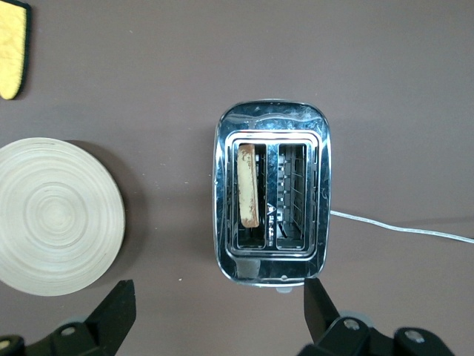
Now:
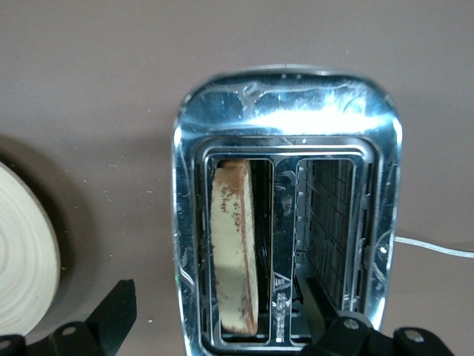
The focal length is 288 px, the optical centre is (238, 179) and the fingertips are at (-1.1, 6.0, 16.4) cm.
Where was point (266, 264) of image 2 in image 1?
[263, 198]
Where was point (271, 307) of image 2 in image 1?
[266, 224]
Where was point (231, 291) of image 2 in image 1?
[246, 196]
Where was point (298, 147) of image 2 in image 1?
[279, 137]
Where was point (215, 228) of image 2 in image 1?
[239, 168]
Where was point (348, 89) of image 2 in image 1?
[302, 109]
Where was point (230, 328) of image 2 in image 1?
[245, 219]
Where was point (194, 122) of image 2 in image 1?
[228, 124]
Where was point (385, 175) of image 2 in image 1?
[323, 151]
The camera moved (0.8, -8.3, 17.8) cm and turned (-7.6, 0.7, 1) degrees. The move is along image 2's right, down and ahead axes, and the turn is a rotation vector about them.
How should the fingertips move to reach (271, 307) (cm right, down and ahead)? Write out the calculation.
In image 1: (266, 224)
Lens distortion: small
With the camera's turn undone = (266, 224) rotated by (7.6, -0.7, -1) degrees = (263, 185)
Shift in y = 185 - 307 = -122 px
Pixels from centre = 185 - 179 = 6 px
Depth = (focal length · move down - pixels from centre · move ahead) / shift = (288 · (-8.3) - 6 · 17.8) / (-122) = (-2390.4 - 106.8) / (-122) = -2497.2 / (-122) = 20.5 cm
Right of the camera = (x - centre x) · depth / focal length = (271 - 238) · 20.5 / 288 = 2.3 cm
Down from the camera = (y - centre y) · depth / focal length = (307 - 179) · 20.5 / 288 = 9.1 cm
Offset = (right, down, depth) - fingertips = (2.3, 9.1, 20.5) - (-1.1, 6.0, 16.4) = (3.4, 3.1, 4.1) cm
Between the fingers? no
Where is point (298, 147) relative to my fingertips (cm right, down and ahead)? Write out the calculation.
In image 1: (279, 137)
Lens distortion: small
With the camera's turn undone = (279, 137) rotated by (7.6, -0.7, -1) degrees = (275, 96)
Shift in y = 96 - 147 = -51 px
Pixels from centre = 96 - 179 = -83 px
Depth = (focal length · move down - pixels from centre · move ahead) / shift = (288 · (-8.3) - (-83) · 17.8) / (-51) = (-2390.4 - (-1477.4)) / (-51) = -913 / (-51) = 17.9 cm
Right of the camera = (x - centre x) · depth / focal length = (298 - 238) · 17.9 / 288 = 3.7 cm
Down from the camera = (y - centre y) · depth / focal length = (147 - 179) · 17.9 / 288 = -2.0 cm
Offset = (right, down, depth) - fingertips = (3.7, -2.0, 17.9) - (-1.1, 6.0, 16.4) = (4.8, -8.0, 1.5) cm
Between the fingers? no
